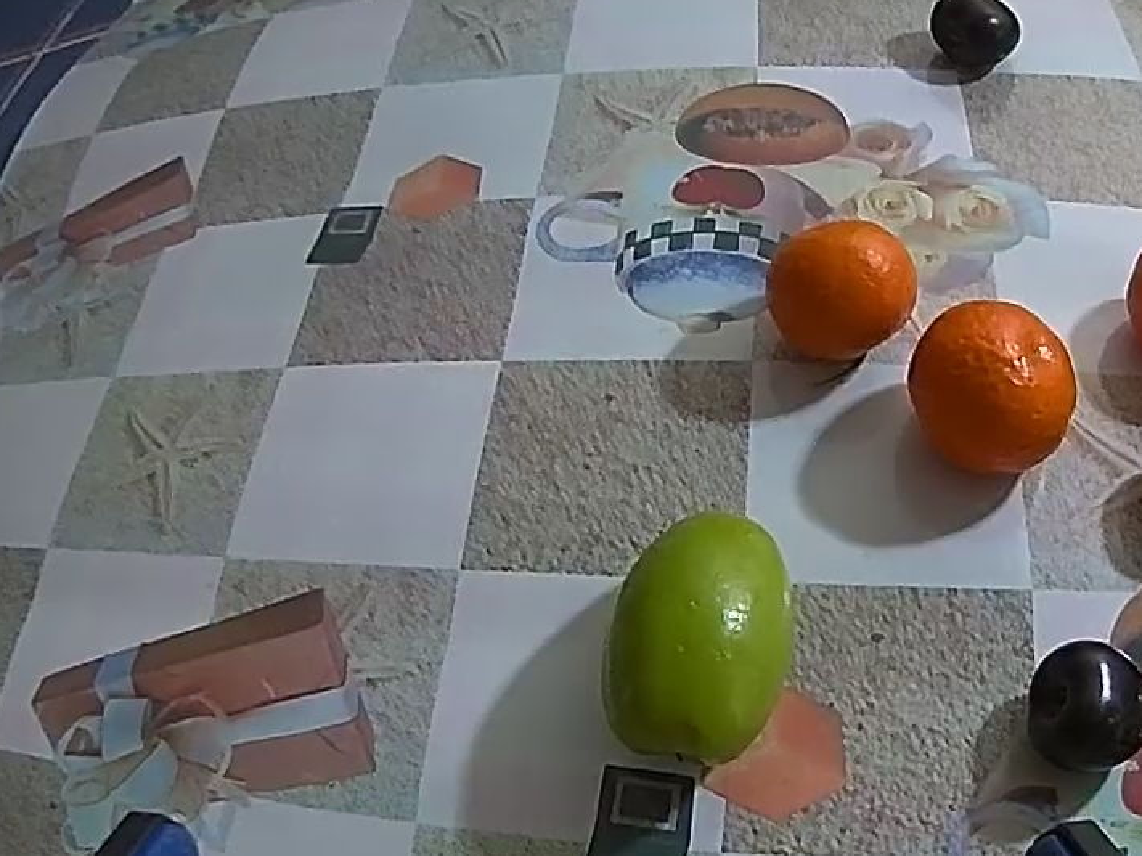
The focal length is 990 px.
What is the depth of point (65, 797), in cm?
22.5
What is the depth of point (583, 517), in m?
0.238
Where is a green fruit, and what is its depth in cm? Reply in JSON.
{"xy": [696, 659], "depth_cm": 18.2}
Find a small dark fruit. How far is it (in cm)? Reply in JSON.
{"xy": [1088, 694], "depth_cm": 17.8}
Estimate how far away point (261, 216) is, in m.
0.311
